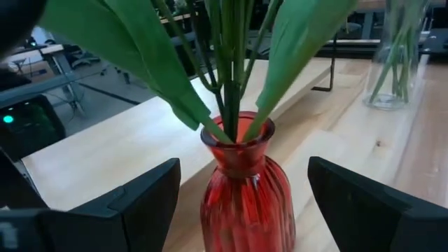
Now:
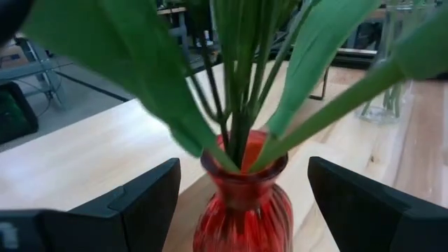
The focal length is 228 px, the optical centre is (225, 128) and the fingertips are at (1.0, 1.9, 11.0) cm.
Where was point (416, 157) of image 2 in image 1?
[424, 141]
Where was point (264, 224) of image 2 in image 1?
[259, 191]
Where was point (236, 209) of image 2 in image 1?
[233, 178]
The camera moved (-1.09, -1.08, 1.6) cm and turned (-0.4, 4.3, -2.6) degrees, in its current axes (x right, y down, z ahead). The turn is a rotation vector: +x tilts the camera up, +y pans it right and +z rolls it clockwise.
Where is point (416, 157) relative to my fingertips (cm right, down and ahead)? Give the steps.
In image 1: (424, 141)
Lens distortion: small
Without the rotation = (424, 141) rotated by (0.4, -4.3, 2.6) degrees = (395, 147)
Shift in x = 395 - 416 = -21 px
Pixels from centre = 395 - 225 = 170 px
Depth = (focal length × move right - pixels from centre × move ahead) / shift = (228 × (-1.09) - 170 × 1.6) / (-21) = (-248.52 - 272) / (-21) = -520.52 / (-21) = 24.8 cm
Right of the camera ≈ 21.2 cm
Down from the camera ≈ 3.3 cm
Offset = (right, down, depth) - fingertips = (21.2, 3.3, 24.8) - (1.0, 1.9, 11.0) = (20.2, 1.4, 13.8) cm
Would closing now pinch that exact spot? no
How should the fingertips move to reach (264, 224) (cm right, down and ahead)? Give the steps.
In image 1: (259, 191)
Lens distortion: small
Without the rotation = (259, 191) rotated by (0.4, -4.3, 2.6) degrees = (239, 190)
Shift in y = 190 - 224 = -34 px
Pixels from centre = 190 - 128 = 62 px
Depth = (focal length × move down - pixels from centre × move ahead) / shift = (228 × (-1.08) - 62 × 1.6) / (-34) = (-246.24 - 99.2) / (-34) = -345.44 / (-34) = 10.2 cm
Right of the camera = (x - centre x) × depth / focal length = (264 - 225) × 10.2 / 228 = 1.7 cm
Down from the camera = (y - centre y) × depth / focal length = (224 - 128) × 10.2 / 228 = 4.3 cm
Offset = (right, down, depth) - fingertips = (1.7, 4.3, 10.2) - (1.0, 1.9, 11.0) = (0.7, 2.4, -0.8) cm
Would closing now pinch that exact spot? no
